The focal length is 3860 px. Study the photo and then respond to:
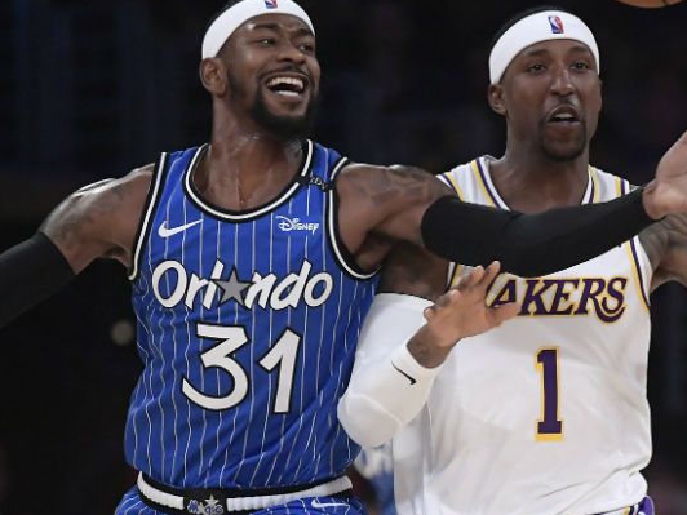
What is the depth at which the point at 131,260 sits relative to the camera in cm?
1100

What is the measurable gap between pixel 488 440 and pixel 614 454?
356 mm

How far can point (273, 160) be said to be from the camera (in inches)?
435

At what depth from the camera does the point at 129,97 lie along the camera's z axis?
23121 millimetres

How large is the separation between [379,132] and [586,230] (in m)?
13.4

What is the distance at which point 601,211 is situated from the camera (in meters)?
9.91

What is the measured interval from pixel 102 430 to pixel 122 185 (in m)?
12.4

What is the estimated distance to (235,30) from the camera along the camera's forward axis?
11188 mm

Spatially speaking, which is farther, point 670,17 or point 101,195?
point 670,17

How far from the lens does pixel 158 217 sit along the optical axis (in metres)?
10.9

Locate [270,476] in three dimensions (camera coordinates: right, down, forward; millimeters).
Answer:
(-199, 599, 10527)

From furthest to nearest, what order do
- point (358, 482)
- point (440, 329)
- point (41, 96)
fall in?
point (41, 96)
point (358, 482)
point (440, 329)

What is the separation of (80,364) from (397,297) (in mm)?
13029

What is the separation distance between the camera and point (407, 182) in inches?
427

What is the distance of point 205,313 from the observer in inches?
419

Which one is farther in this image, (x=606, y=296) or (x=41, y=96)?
(x=41, y=96)

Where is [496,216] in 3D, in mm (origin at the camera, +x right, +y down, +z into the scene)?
(415, -112, 10448)

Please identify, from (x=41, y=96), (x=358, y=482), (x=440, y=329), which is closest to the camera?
(x=440, y=329)

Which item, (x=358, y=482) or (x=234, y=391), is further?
(x=358, y=482)

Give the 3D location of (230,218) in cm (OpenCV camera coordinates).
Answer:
(-32, -11, 1080)

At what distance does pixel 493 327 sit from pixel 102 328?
14.0 m

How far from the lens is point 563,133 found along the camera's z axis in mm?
11062

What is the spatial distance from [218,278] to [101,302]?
43.2ft
